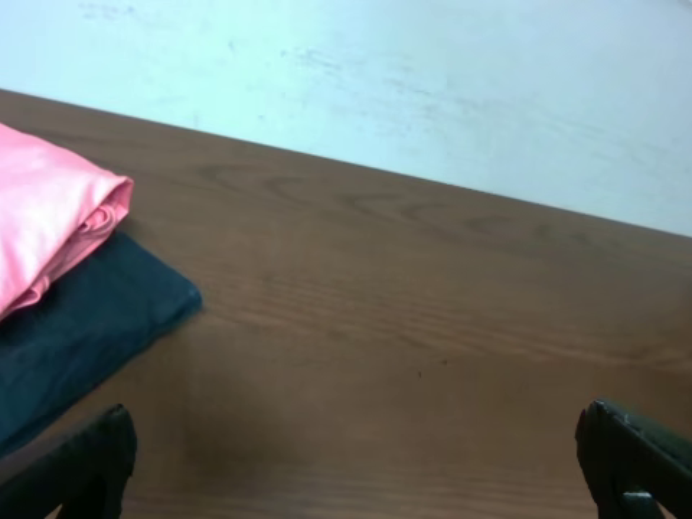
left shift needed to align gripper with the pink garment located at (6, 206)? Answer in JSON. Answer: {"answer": true}
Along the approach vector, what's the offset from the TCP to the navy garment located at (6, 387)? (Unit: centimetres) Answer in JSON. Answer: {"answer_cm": 16.0}
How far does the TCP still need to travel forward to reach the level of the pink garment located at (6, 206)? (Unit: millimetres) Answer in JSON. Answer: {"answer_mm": 231}
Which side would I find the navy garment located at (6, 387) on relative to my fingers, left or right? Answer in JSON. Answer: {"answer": "left"}
